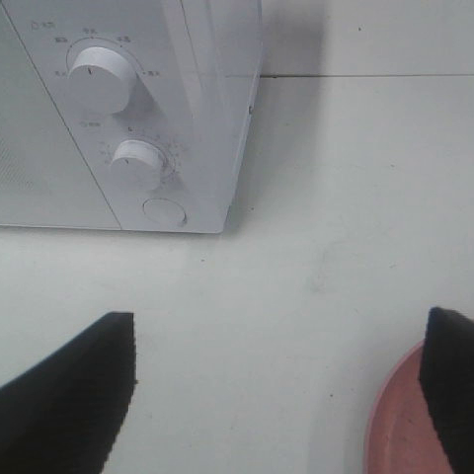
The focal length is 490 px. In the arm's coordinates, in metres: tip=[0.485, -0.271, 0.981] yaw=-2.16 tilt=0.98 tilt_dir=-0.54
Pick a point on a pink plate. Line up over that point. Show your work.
Pink plate: pixel (402, 429)
Spot straight below the gripper: below the picture
Offset right in the picture ≈ 0.071 m
Offset up in the picture ≈ 0.032 m
Picture right, in the arm's axes = (cos(yaw), sin(yaw)) = (cos(-2.16), sin(-2.16)) = (-0.556, -0.831)
Picture up, in the arm's axes = (-sin(yaw), cos(yaw)) = (0.831, -0.556)
Move = offset right × picture right + offset up × picture up = 0.071 × (-0.556, -0.831) + 0.032 × (0.831, -0.556) = (-0.013, -0.077) m
New position = tip + move = (0.485, -0.271) + (-0.013, -0.077) = (0.472, -0.348) m
Length of the move = √((-0.013)² + (-0.077)²) = 0.078 m
Already lined up (within 0.02 m)? 0.078 ≥ 0.02, so no
